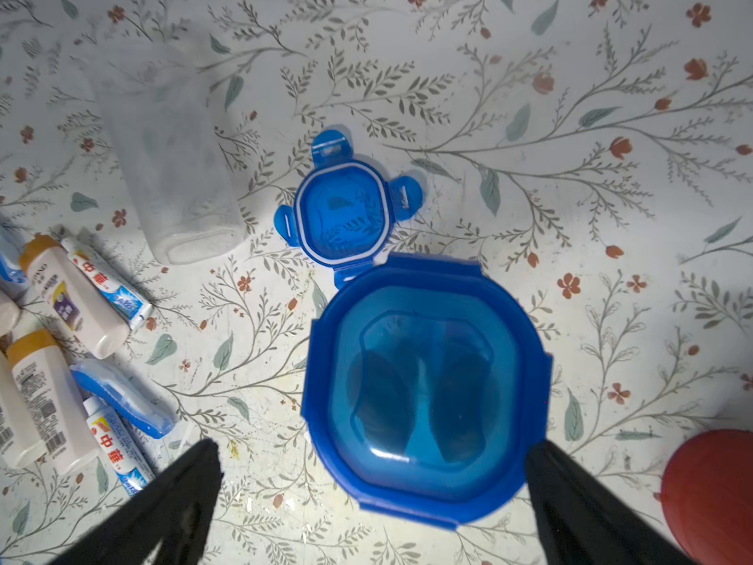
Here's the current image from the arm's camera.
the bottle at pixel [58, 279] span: 12.4 cm.
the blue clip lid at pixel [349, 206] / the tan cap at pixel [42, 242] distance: 28.5 cm.
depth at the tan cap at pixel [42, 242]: 28.9 cm.
